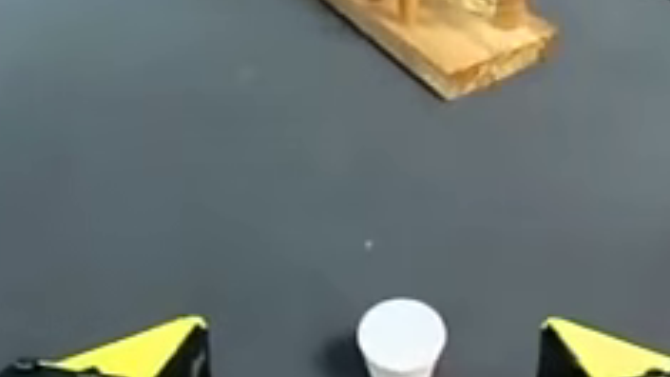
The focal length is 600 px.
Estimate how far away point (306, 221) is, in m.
0.209
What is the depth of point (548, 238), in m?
0.198
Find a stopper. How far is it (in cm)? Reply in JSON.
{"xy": [403, 349], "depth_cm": 14.0}
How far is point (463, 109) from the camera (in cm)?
25.5
